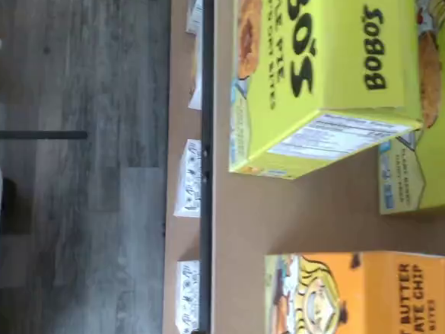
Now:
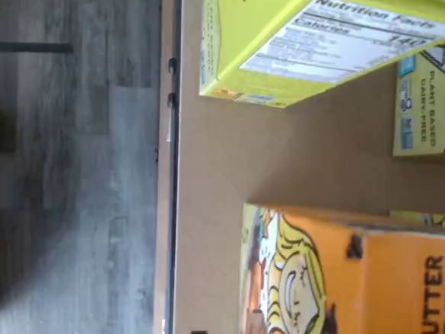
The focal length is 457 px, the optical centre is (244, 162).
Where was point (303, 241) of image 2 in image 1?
[319, 268]
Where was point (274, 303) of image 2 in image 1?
[300, 320]
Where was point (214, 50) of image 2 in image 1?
[245, 139]
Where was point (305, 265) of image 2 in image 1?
[322, 284]
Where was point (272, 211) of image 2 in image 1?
[293, 255]
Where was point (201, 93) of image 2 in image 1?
[231, 169]
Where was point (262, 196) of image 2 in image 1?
[279, 248]
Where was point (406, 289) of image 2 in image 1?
[389, 284]
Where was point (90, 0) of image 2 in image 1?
[104, 91]
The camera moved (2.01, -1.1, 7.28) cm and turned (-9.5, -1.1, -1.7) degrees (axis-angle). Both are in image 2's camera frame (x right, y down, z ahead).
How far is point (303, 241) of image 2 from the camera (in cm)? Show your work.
In image 1: (319, 268)
Lens distortion: small
With the camera's turn undone = (319, 268) rotated by (9.5, 1.1, 1.7) degrees = (324, 193)
Disparity in y = 193 - 241 = -48 px
Pixels from centre = 193 - 162 = 31 px
Depth = (focal length * move down - pixels from centre * move ahead) / disparity = (457 * (-1.1) - 31 * 7.28) / (-48) = (-502.7 - 225.68) / (-48) = -728.38 / (-48) = 15.2 cm
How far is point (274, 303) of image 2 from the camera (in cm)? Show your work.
In image 1: (300, 320)
Lens distortion: small
With the camera's turn undone = (300, 320) rotated by (9.5, 1.1, 1.7) degrees = (303, 241)
Disparity in y = 241 - 303 = -62 px
Pixels from centre = 241 - 162 = 79 px
Depth = (focal length * move down - pixels from centre * move ahead) / disparity = (457 * (-1.1) - 79 * 7.28) / (-62) = (-502.7 - 575.12) / (-62) = -1077.82 / (-62) = 17.4 cm
